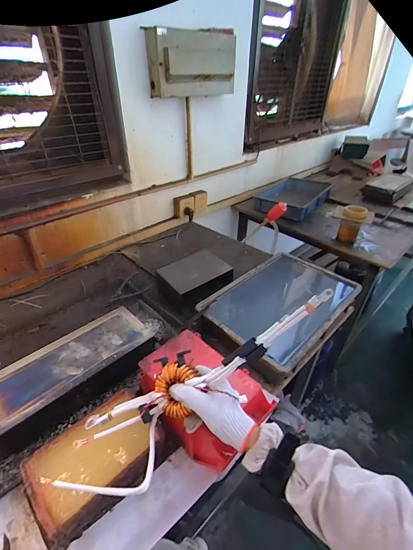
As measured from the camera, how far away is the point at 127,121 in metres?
0.997

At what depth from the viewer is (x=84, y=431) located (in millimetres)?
483

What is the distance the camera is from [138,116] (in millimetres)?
1016

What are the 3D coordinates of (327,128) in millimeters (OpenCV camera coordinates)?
(892, -1085, 2110)

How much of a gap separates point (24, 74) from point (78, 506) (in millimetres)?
1280

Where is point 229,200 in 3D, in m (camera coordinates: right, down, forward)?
(0.131, -0.428, 1.648)

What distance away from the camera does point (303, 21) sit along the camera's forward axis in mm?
1394

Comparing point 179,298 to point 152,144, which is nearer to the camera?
point 179,298

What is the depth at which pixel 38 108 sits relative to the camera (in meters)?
1.029

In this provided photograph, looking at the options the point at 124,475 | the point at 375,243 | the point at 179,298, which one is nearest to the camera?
the point at 124,475

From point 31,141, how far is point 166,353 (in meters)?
0.893

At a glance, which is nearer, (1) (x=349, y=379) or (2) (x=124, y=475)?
(2) (x=124, y=475)

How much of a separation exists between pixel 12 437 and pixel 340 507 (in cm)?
55.3

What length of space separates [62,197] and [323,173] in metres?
1.875

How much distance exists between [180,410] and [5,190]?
838 mm

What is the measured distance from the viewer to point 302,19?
1.404m

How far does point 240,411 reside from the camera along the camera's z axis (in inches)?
17.05

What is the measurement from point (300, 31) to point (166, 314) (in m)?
1.569

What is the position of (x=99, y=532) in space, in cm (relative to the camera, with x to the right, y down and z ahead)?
(-16.7, 40.1, 44.3)

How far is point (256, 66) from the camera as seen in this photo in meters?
1.276

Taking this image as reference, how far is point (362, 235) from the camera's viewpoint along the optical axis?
1.397m

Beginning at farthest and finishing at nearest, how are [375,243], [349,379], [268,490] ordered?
[349,379], [375,243], [268,490]

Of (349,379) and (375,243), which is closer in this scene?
(375,243)
